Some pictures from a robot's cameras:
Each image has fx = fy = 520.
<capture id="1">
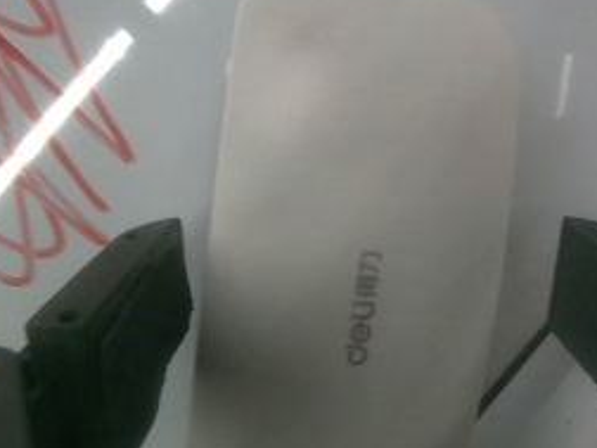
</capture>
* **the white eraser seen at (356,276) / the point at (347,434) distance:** 3 cm
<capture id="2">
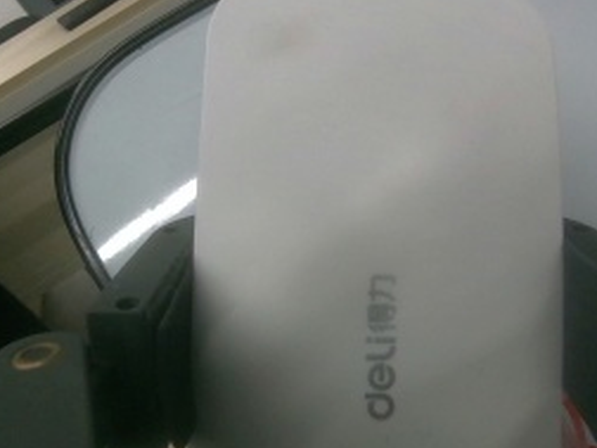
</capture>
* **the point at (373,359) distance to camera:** 8 cm
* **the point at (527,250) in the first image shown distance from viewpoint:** 14 cm
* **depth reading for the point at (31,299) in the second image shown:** 142 cm
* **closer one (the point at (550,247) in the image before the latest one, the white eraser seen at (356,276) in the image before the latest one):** the white eraser seen at (356,276) in the image before the latest one
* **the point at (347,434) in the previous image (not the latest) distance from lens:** 9 cm
